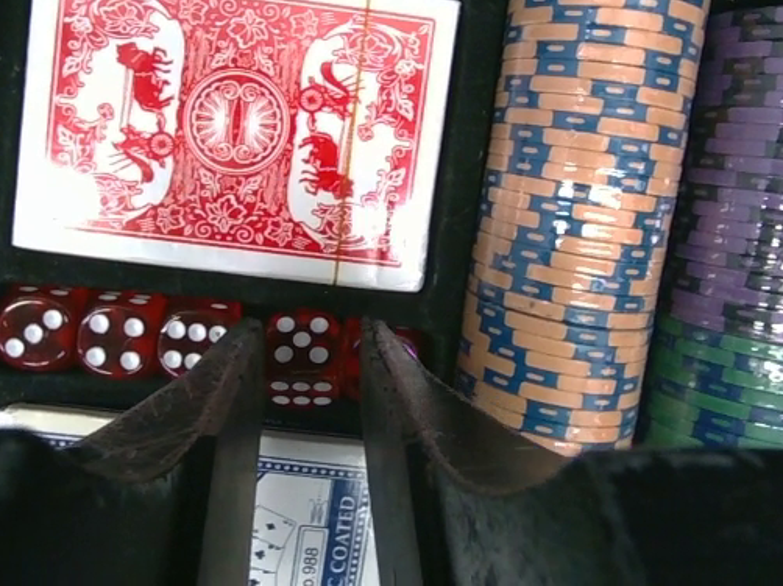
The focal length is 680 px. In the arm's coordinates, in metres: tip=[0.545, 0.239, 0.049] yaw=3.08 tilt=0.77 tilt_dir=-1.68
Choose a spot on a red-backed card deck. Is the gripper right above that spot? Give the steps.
Red-backed card deck: pixel (237, 120)
Where the gripper would land: (312, 337)
Gap right in the image: about -0.016 m
Gap up in the image: about 0.048 m
Image right, in the arm's axes = (cos(yaw), sin(yaw)) = (cos(3.08), sin(3.08)) = (-0.998, 0.062)
Image up, in the arm's axes = (-sin(yaw), cos(yaw)) = (-0.062, -0.998)
Move = gap right * image right + gap up * image up = -0.016 * (-0.998, 0.062) + 0.048 * (-0.062, -0.998) = (0.013, -0.049) m
Goal = tip + move = (0.545, 0.239) + (0.013, -0.049) = (0.558, 0.190) m
Distance to move = sqrt(0.013^2 + (-0.049)^2) = 0.051 m
Lined up (within 0.02 m)? 0.051 >= 0.02, so no
